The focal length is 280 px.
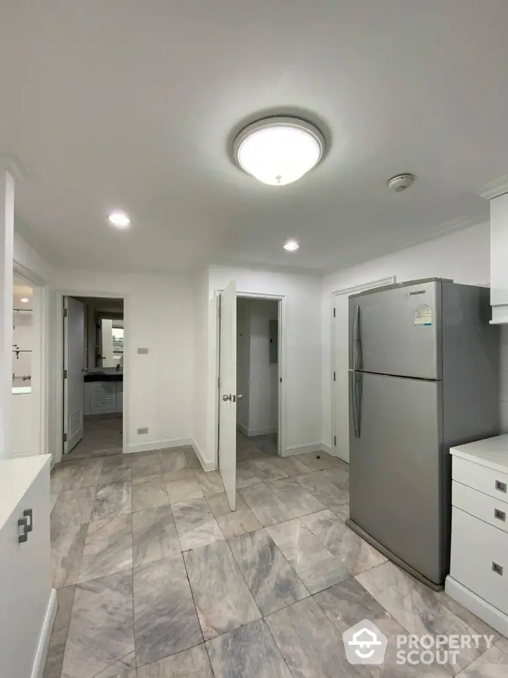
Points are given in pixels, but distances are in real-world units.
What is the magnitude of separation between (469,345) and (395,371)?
0.47 meters

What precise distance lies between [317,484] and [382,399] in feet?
4.75

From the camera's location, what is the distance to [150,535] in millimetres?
2109

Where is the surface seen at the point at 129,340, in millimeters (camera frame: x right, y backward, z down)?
(-1645, -3680, 13)

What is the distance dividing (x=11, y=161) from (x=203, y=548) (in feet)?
8.57

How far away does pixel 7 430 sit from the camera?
1463 millimetres

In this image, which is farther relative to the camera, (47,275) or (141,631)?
(47,275)

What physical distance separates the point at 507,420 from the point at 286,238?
2160 millimetres

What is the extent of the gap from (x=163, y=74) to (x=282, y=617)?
2495 mm

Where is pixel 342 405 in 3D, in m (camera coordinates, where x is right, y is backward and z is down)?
(1.11, -3.48, 0.83)

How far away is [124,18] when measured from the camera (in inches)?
31.5

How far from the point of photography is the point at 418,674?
123 centimetres

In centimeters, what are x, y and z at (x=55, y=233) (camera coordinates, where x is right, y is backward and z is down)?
(-172, -242, -91)

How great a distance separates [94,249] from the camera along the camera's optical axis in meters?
2.83

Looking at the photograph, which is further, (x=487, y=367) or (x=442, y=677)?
(x=487, y=367)

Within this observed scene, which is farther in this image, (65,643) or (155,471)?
(155,471)

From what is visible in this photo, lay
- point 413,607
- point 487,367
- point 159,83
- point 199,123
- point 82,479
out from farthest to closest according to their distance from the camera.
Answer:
point 82,479 → point 487,367 → point 413,607 → point 199,123 → point 159,83

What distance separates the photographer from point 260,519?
2303 millimetres

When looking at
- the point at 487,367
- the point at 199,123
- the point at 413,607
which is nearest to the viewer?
the point at 199,123

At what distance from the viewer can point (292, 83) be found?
1.01 metres

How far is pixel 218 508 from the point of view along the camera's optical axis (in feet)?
8.08

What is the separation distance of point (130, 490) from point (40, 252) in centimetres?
255

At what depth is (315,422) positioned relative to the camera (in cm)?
381
